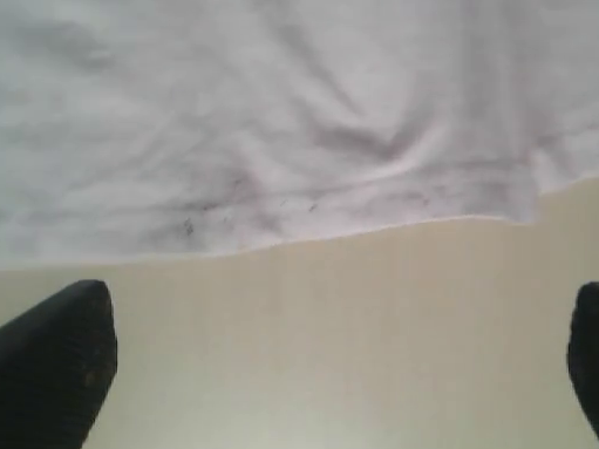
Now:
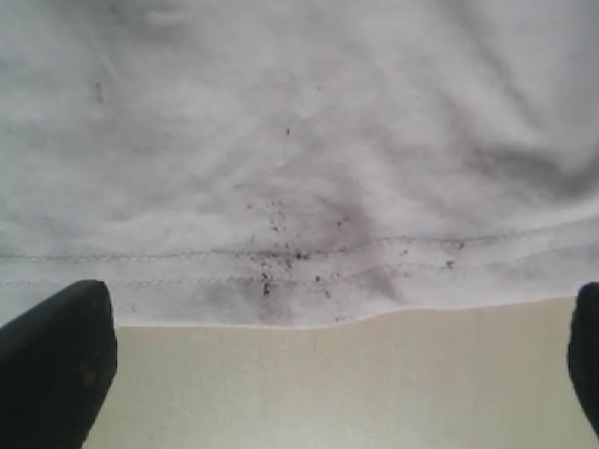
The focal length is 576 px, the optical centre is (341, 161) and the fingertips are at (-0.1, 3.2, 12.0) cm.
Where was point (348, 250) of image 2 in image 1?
[243, 202]
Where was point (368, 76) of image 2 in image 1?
[242, 87]
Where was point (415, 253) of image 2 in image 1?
[290, 202]
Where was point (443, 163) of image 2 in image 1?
[301, 141]
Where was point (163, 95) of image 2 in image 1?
[101, 104]
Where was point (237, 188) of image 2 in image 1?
[161, 164]
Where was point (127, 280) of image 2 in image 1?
[89, 229]
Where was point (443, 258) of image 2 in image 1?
[309, 204]
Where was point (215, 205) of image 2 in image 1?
[146, 176]
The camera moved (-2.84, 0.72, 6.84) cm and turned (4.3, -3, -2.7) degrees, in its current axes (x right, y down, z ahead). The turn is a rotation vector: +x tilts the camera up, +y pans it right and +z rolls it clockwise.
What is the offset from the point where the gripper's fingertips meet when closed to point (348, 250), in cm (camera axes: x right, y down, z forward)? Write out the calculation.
Match in image 1: (243, 202)
Lens distortion: small
Corrected for the turn = (243, 202) rotated by (-4.3, 3, 2.7) degrees = (270, 241)
Shift in x = 270 - 348 = -78 px
Pixels from centre = 270 - 341 = -71 px
Depth = (focal length × move right - pixels from centre × move ahead) / shift = (576 × (-2.84) - (-71) × 6.84) / (-78) = (-1635.84 - (-485.64)) / (-78) = -1150.2 / (-78) = 14.7 cm
Right of the camera = (x - centre x) × depth / focal length = (348 - 341) × 14.7 / 576 = 0.2 cm
Down from the camera = (y - centre y) × depth / focal length = (250 - 161) × 14.7 / 576 = 2.3 cm
Offset = (right, down, depth) - fingertips = (0.2, 2.3, 14.7) - (-0.1, 3.2, 12.0) = (0.3, -0.9, 2.7) cm
If I closed now, would that point be between the fingertips? no
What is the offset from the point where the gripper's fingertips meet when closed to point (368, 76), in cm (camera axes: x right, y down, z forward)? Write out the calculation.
Match in image 1: (242, 87)
Lens distortion: small
Corrected for the turn = (242, 87) rotated by (-4.3, 3, 2.7) degrees = (276, 127)
Shift in x = 276 - 368 = -92 px
Pixels from centre = 276 - 341 = -65 px
Depth = (focal length × move right - pixels from centre × move ahead) / shift = (576 × (-2.84) - (-65) × 6.84) / (-92) = (-1635.84 - (-444.6)) / (-92) = -1191.24 / (-92) = 12.9 cm
Right of the camera = (x - centre x) × depth / focal length = (368 - 341) × 12.9 / 576 = 0.6 cm
Down from the camera = (y - centre y) × depth / focal length = (76 - 161) × 12.9 / 576 = -1.9 cm
Offset = (right, down, depth) - fingertips = (0.6, -1.9, 12.9) - (-0.1, 3.2, 12.0) = (0.7, -5.1, 0.9) cm
If I closed now, would that point be between the fingertips? no
